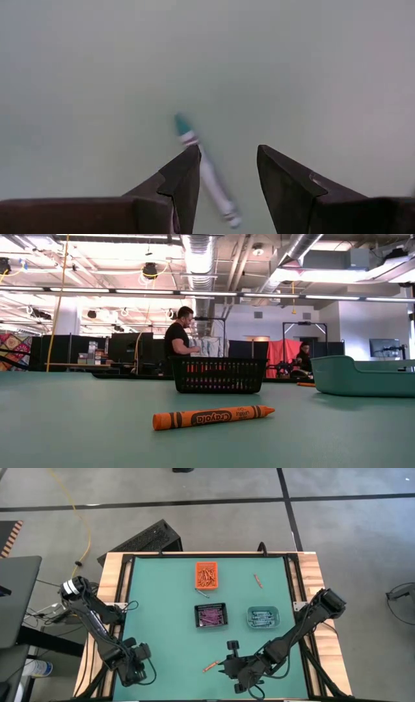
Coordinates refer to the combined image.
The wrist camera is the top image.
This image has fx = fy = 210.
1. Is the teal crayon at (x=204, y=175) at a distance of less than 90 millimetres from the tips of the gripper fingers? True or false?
True.
